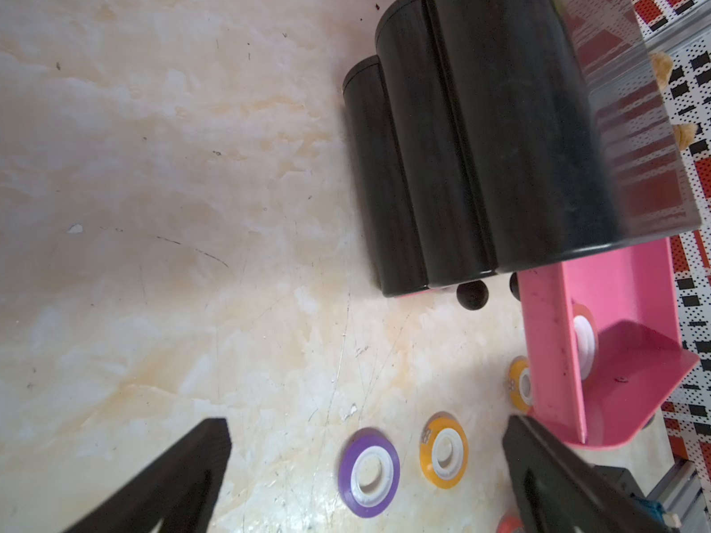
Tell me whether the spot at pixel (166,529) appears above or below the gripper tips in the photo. The spot at pixel (166,529) appears below the gripper tips in the photo.
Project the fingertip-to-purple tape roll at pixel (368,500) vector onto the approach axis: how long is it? The purple tape roll is 7cm ahead.
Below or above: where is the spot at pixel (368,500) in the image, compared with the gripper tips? In the image, the spot at pixel (368,500) is below the gripper tips.
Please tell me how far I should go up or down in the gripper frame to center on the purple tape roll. Should be 17cm down.
